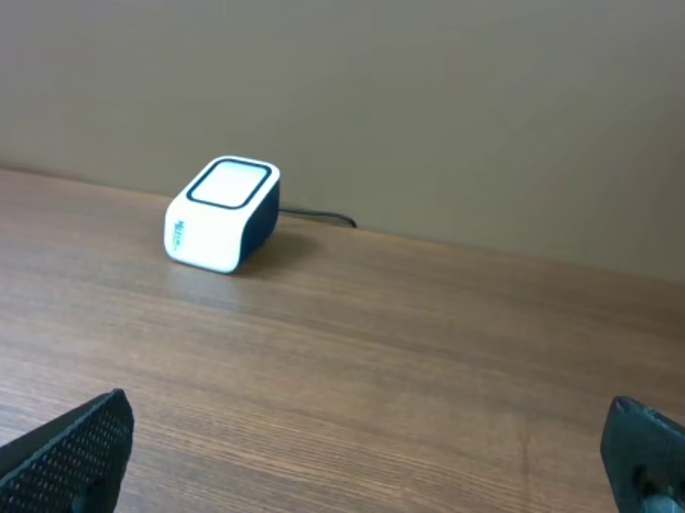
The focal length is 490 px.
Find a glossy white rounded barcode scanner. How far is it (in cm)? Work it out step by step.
Pixel: (222, 214)
Edge pixels: (174, 200), (274, 225)
Span in pixels = √((274 − 174)² + (225 − 200)²) = 103 px
True span ≈ 11.0 cm
Depth = focal length × true span / span in pixels = 490 × 11.0 / 103 = 52.3 cm
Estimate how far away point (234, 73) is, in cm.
59.7
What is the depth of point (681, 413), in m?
0.388
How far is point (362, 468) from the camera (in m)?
0.311
